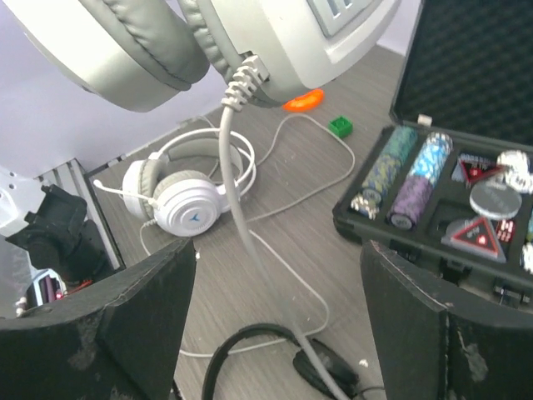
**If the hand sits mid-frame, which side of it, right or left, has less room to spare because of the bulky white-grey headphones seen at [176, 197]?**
left

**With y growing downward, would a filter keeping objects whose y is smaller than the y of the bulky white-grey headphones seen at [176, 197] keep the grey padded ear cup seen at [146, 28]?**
yes

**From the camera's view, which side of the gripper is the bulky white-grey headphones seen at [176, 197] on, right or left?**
left

